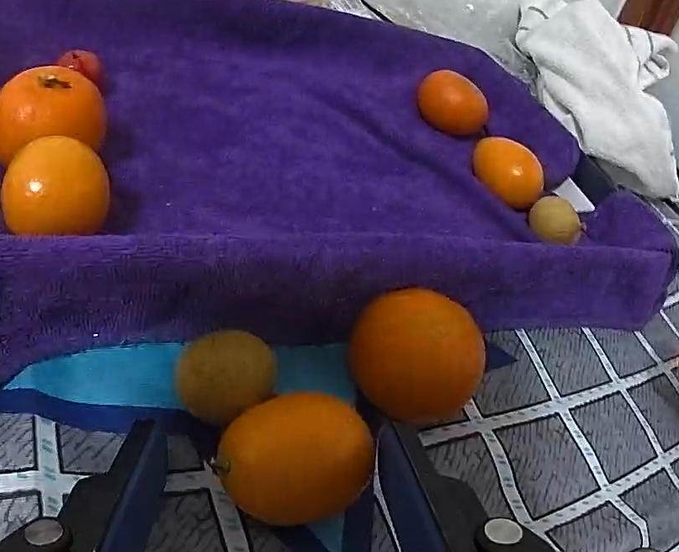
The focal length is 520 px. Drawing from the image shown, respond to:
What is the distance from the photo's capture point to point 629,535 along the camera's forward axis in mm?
143

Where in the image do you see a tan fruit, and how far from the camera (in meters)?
[555, 220], 0.226 meters

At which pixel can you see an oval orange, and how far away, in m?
(294, 458), 0.103 m

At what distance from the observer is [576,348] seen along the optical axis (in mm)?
205

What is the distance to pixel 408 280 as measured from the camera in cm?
15.0

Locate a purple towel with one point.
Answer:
(265, 154)

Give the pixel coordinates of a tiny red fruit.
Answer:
[80, 61]

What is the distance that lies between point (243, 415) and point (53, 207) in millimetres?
77

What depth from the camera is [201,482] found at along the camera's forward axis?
116 millimetres

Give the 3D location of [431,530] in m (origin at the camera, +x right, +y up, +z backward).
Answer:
(0.016, -0.042, -0.079)

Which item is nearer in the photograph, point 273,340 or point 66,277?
point 66,277

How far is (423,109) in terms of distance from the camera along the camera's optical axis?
282 mm

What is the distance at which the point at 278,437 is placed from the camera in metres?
0.105

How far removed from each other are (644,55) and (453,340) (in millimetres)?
375

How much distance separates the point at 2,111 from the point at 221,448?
0.126 m

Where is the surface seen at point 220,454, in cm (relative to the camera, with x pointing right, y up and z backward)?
(-2.6, -4.0, -10.8)

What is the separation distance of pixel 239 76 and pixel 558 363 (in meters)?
0.206

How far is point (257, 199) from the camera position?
0.188 meters

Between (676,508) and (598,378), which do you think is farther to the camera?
(598,378)

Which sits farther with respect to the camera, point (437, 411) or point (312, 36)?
point (312, 36)

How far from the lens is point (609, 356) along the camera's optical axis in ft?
0.686
